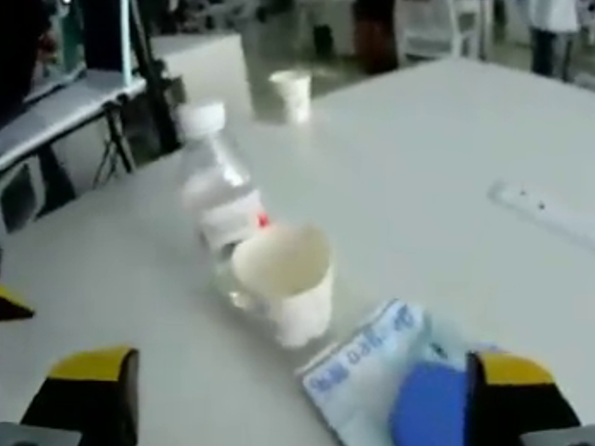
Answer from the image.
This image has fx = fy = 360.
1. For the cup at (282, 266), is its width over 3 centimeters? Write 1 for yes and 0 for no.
1
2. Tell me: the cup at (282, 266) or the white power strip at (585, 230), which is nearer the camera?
cup
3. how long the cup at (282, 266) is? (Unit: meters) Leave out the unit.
0.088
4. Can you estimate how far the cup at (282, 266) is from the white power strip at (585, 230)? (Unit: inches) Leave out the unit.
13.2
